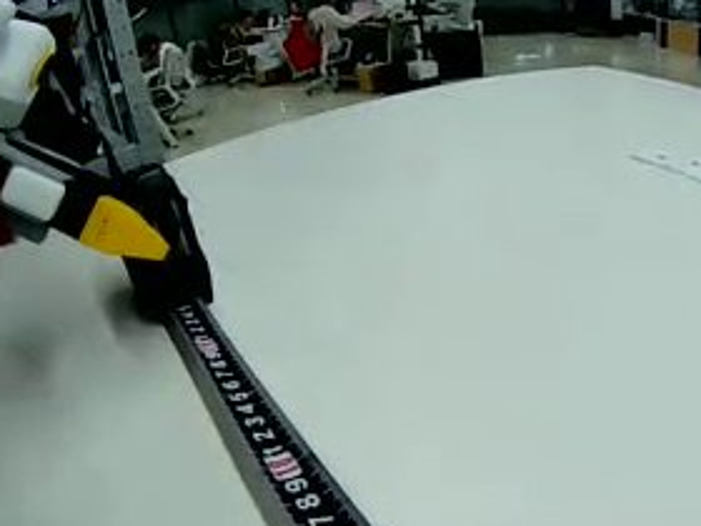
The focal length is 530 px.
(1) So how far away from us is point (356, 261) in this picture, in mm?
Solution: 337
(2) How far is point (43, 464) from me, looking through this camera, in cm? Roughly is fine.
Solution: 21
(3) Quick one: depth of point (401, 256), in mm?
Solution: 333
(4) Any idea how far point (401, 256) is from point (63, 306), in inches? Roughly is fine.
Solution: 10
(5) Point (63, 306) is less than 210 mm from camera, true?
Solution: No
